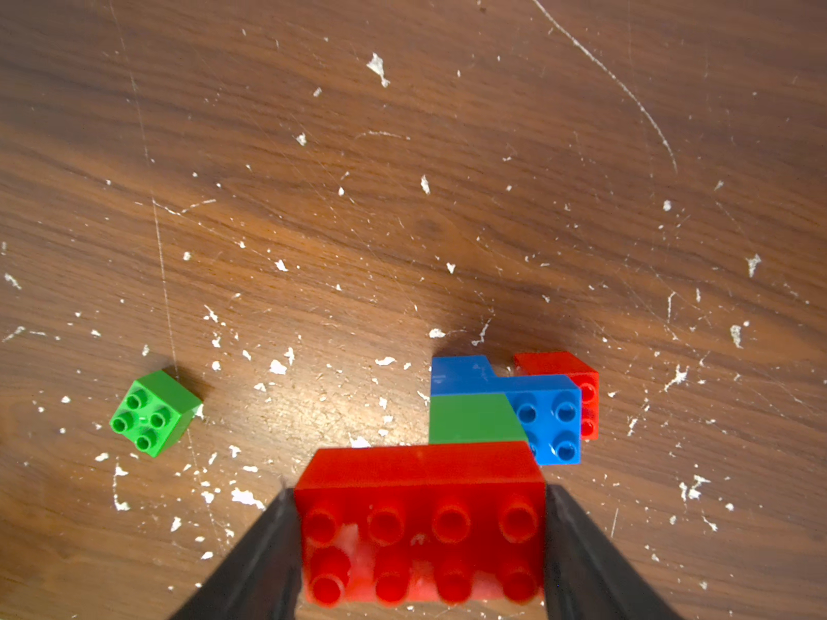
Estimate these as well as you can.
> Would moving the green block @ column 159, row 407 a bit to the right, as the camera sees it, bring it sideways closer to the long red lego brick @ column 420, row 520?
yes
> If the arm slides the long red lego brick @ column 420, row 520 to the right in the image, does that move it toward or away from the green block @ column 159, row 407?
away from
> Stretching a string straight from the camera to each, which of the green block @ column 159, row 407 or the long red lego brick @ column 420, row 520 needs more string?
the green block
